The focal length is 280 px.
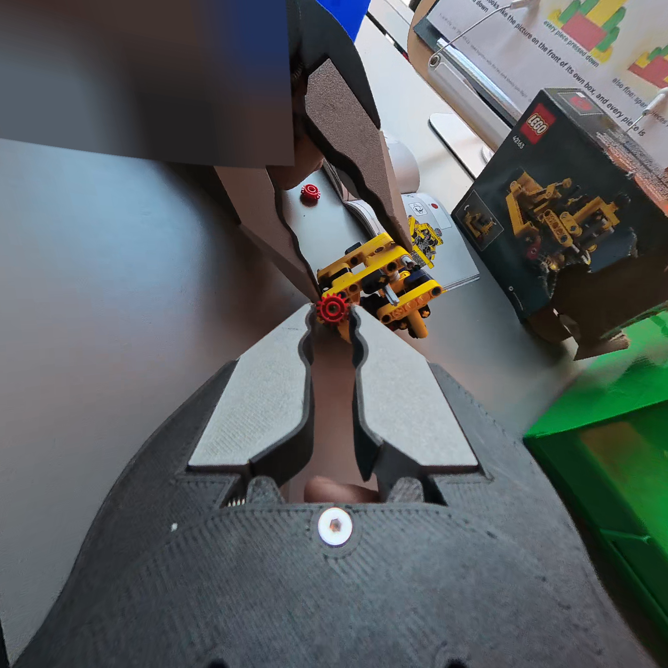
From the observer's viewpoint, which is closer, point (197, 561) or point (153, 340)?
point (197, 561)

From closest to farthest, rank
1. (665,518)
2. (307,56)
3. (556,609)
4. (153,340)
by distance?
1. (556,609)
2. (307,56)
3. (153,340)
4. (665,518)

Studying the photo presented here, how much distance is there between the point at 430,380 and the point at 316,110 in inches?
5.64

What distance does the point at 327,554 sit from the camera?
4.6 centimetres

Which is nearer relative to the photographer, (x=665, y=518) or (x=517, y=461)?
(x=517, y=461)

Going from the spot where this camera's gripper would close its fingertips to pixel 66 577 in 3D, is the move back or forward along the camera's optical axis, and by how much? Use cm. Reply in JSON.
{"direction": "back", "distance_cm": 3.7}

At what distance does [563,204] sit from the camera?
217mm

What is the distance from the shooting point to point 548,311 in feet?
0.936

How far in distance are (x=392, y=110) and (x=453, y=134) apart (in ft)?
0.310

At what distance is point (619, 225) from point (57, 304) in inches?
13.98

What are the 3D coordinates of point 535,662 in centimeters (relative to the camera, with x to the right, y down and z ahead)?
(2.6, 4.3, 3.7)

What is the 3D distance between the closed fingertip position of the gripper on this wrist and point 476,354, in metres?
0.151

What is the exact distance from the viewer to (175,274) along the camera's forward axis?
0.187 meters

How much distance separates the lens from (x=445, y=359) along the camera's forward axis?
0.225m

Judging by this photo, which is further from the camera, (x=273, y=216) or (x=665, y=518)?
(x=665, y=518)

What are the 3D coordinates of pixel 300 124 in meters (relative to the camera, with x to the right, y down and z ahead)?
(-0.021, -0.130, 0.173)

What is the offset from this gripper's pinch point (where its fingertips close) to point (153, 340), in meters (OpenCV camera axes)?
(-0.106, 0.018, 0.013)

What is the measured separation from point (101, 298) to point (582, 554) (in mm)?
225

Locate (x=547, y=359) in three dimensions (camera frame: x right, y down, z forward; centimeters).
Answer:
(20.0, 2.4, 26.2)

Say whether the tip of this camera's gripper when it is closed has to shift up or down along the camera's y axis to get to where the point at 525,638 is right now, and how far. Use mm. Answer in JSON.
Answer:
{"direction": "down", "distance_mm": 56}

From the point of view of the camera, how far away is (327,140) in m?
0.144

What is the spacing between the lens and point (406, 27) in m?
0.546

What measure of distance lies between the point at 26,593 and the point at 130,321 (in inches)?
4.85

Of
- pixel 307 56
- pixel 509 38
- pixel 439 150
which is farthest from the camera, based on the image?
pixel 439 150

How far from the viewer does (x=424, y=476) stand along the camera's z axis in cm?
6.3

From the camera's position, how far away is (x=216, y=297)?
7.44 inches
